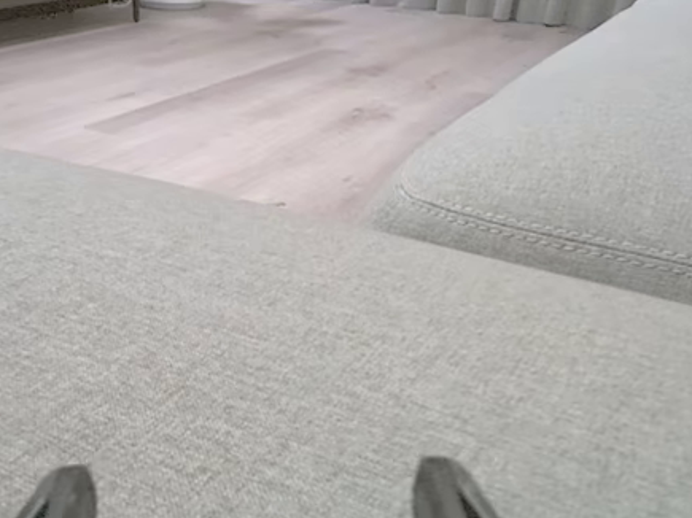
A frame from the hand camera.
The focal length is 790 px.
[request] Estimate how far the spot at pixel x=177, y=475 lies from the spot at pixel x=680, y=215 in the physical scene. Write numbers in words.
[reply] thirty-six centimetres
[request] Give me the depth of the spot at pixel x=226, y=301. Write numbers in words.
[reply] twenty-two centimetres
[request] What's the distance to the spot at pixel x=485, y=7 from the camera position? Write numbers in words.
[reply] three hundred sixty-one centimetres
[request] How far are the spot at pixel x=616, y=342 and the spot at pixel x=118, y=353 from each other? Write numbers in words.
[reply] thirteen centimetres
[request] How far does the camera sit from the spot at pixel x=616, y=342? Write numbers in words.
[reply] twenty-three centimetres
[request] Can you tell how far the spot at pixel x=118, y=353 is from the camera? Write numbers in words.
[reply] nineteen centimetres
